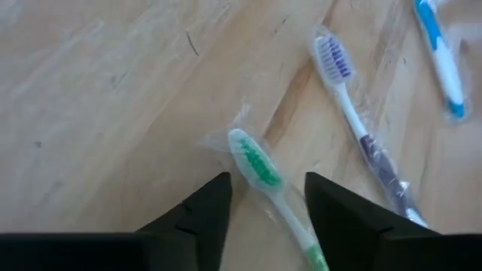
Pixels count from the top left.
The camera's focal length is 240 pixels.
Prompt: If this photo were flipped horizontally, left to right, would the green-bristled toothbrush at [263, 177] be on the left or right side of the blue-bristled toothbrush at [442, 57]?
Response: right

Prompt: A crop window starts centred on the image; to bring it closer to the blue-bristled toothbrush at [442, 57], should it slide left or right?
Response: right

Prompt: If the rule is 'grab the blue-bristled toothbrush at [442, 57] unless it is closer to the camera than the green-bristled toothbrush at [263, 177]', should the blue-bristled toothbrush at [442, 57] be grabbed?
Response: yes

